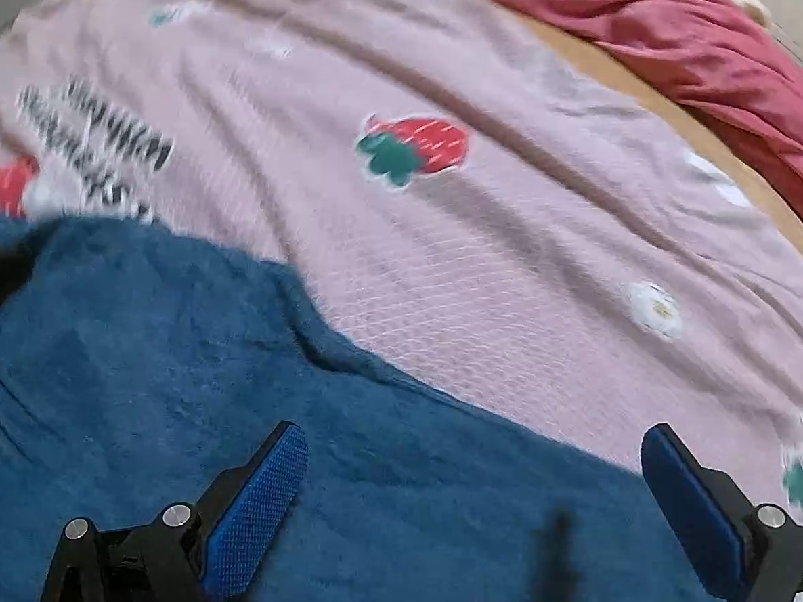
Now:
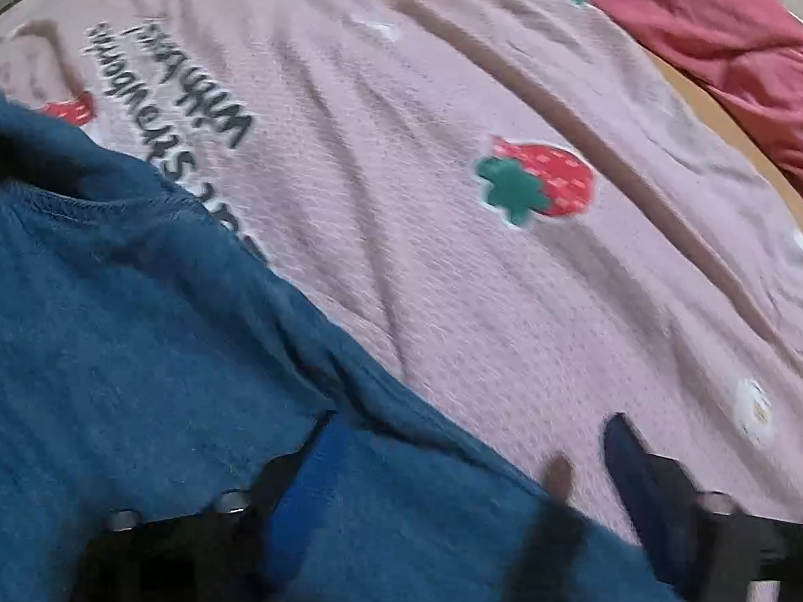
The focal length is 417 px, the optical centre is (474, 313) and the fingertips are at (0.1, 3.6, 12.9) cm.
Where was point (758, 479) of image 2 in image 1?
[676, 372]
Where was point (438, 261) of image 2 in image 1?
[333, 224]
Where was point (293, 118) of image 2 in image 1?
[203, 136]
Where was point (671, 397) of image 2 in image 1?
[565, 307]
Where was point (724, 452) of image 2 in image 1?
[636, 352]
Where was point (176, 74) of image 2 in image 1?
[102, 119]
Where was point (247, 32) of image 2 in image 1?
[156, 72]
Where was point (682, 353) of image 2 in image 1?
[568, 266]
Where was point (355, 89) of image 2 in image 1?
[252, 102]
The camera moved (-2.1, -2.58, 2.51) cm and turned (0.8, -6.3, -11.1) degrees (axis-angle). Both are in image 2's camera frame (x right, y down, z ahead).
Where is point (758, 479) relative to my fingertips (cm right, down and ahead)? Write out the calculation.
Match in image 1: (676, 372)
Lens distortion: too large to triangulate
Estimated depth ≈ 14.8 cm
Right of the camera ≈ 13.1 cm
Down from the camera ≈ 7.7 cm
Offset = (right, down, depth) − fingertips = (13.1, 7.7, 14.8) − (0.1, 3.6, 12.9) = (13.0, 4.1, 1.9) cm
Would closing now pinch that exact spot? no
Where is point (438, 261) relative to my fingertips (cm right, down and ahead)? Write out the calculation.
Match in image 1: (333, 224)
Lens distortion: too large to triangulate
Estimated depth ≈ 15.0 cm
Right of the camera = (x − centre x) × depth ÷ focal length = (438 − 474) × 15.0 ÷ 417 = -1.3 cm
Down from the camera = (y − centre y) × depth ÷ focal length = (261 − 313) × 15.0 ÷ 417 = -1.9 cm
Offset = (right, down, depth) − fingertips = (-1.3, -1.9, 15.0) − (0.1, 3.6, 12.9) = (-1.4, -5.5, 2.1) cm
Would closing now pinch that exact spot? no
